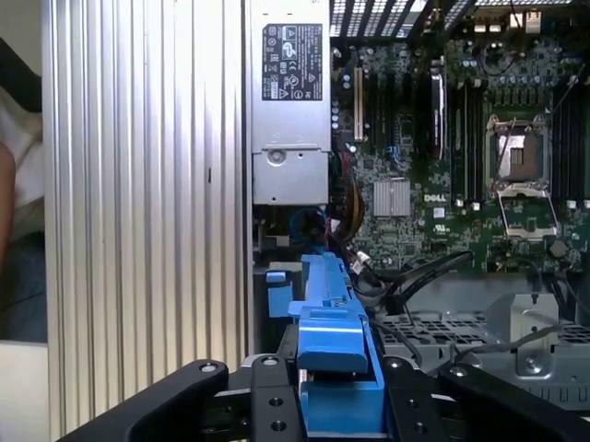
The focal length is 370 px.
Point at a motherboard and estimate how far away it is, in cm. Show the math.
Location: (482, 175)
Endpoints: (460, 40), (460, 250)
Apparent size = 250 - 40 = 210 px
True size ≈ 25.0 cm
Depth = focal length * true size / apparent size = 370 * 25.0 / 210 = 44.0 cm
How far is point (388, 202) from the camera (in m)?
0.438
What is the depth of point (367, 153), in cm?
44.1
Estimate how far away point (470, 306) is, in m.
0.461
